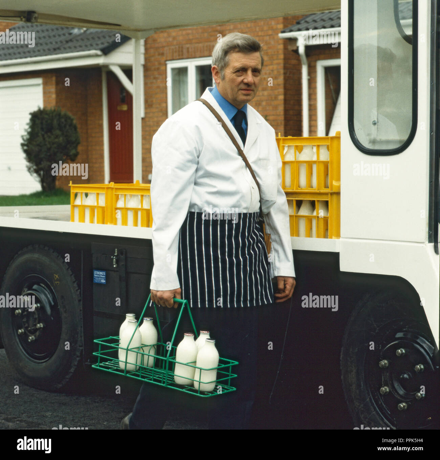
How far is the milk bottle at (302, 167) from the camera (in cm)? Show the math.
Edges: (307, 145), (302, 188)
Physical span ≈ 22.7 cm
Span in pixels = sqrt((307 - 302)^2 + (188 - 145)^2) = 43 px
Focal length ≈ 780 px
Depth = focal length * physical span / span in pixels = 780 * 22.7 / 43 = 411.8 cm
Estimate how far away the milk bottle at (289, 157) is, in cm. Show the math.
Edges: (288, 145), (290, 187)
Physical span ≈ 22.6 cm
Span in pixels = sqrt((290 - 288)^2 + (187 - 145)^2) = 42 px
Depth = focal length * physical span / span in pixels = 780 * 22.6 / 42 = 419.7 cm
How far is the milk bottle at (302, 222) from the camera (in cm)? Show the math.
Edges: (307, 200), (302, 237)
Physical span ≈ 19.5 cm
Span in pixels = sqrt((307 - 302)^2 + (237 - 200)^2) = 37 px
Depth = focal length * physical span / span in pixels = 780 * 19.5 / 37 = 411.1 cm
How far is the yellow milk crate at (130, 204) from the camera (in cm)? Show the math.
Edges: (137, 181), (137, 226)
Physical span ≈ 27.8 cm
Span in pixels = 226 - 181 = 45 px
Depth = focal length * physical span / span in pixels = 780 * 27.8 / 45 = 481.9 cm
